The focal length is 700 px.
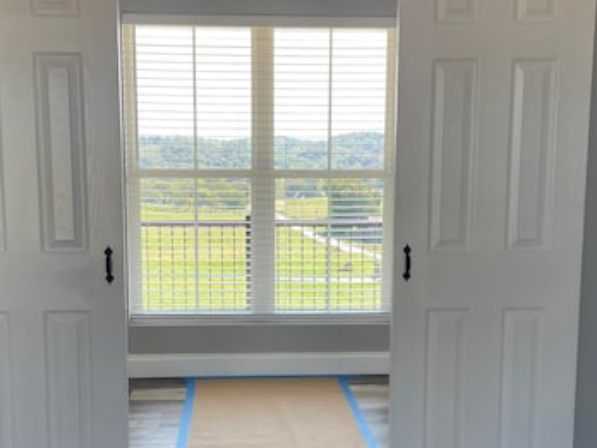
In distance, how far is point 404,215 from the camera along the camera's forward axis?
7.80ft

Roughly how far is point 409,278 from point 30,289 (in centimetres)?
127

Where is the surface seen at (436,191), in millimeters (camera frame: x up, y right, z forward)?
(107, 463, 2375)

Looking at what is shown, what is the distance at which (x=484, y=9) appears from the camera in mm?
2349

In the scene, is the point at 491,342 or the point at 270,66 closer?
the point at 491,342

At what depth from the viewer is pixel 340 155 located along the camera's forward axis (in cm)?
470

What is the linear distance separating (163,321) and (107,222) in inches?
94.5

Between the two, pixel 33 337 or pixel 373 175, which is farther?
pixel 373 175

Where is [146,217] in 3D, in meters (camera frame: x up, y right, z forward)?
(0.04, -1.01, 4.58)

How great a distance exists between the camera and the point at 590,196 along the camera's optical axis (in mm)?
2471

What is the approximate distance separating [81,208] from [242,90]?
2456mm

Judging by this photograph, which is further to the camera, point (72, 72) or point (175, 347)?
point (175, 347)

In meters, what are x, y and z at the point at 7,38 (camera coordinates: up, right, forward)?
(0.58, -0.92, 2.20)

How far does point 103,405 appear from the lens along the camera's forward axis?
232 cm

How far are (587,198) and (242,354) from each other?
270 cm

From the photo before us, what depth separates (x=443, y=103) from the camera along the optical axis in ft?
7.73

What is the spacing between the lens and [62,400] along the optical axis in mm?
2306

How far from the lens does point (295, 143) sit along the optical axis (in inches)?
183

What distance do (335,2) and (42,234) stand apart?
2.88m

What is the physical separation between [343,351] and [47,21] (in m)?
3.06

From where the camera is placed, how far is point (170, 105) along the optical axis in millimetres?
4536
